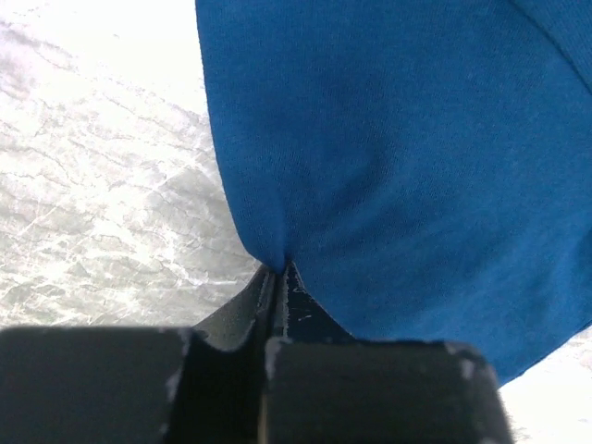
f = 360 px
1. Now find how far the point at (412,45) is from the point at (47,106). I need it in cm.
11
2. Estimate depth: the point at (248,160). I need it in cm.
12
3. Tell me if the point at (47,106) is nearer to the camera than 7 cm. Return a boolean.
False
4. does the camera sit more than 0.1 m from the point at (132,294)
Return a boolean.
True
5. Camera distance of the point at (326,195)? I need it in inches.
5
